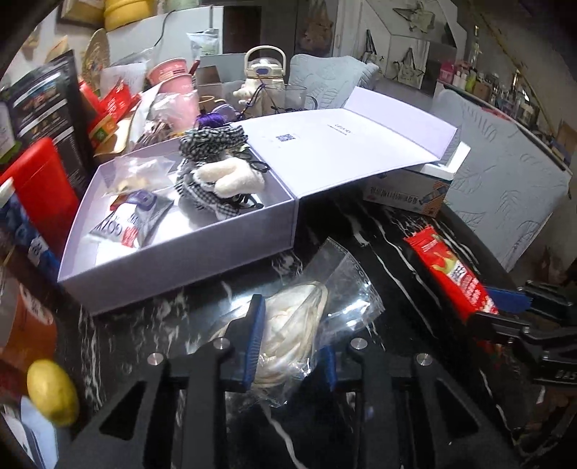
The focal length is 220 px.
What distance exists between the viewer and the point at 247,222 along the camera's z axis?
16.8 centimetres

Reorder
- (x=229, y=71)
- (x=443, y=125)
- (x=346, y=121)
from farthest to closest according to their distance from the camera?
(x=229, y=71)
(x=346, y=121)
(x=443, y=125)

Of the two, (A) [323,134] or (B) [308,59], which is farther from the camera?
(B) [308,59]

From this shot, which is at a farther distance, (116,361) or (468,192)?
(468,192)

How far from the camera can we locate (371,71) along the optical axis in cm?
39.7

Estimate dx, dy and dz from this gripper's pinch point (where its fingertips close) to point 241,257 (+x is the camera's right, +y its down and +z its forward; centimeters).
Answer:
(-4.0, -2.3, 6.2)

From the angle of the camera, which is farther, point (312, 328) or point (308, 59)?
point (308, 59)

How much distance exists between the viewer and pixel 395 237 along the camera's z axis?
0.787ft

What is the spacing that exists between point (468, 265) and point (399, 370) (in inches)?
9.77

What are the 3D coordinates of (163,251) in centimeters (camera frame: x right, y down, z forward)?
(-9.2, 0.5, 14.6)

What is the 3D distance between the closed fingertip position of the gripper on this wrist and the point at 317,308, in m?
0.020

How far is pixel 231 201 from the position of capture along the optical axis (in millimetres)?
211

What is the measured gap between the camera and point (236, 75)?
514mm

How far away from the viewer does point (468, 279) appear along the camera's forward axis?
0.429ft

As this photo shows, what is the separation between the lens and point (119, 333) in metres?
0.142

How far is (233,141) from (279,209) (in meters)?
0.121

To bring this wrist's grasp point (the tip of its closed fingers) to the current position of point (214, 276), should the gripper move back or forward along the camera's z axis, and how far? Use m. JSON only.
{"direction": "forward", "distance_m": 0.062}

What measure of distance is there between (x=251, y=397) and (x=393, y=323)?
131 mm

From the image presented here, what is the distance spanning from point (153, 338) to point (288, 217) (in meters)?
0.155

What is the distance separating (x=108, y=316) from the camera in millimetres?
151

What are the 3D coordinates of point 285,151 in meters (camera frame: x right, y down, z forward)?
(-0.002, -0.101, 0.227)

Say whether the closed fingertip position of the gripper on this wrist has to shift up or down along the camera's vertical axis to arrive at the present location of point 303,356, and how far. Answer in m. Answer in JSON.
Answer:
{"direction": "down", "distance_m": 0.028}

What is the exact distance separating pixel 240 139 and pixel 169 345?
0.234 m

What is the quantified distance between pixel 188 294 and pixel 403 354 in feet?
0.630

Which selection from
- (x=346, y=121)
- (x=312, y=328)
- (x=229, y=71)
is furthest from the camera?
(x=229, y=71)

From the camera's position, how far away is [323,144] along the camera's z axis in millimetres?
237

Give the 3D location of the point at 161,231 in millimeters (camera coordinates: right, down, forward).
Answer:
(-142, -14, 221)
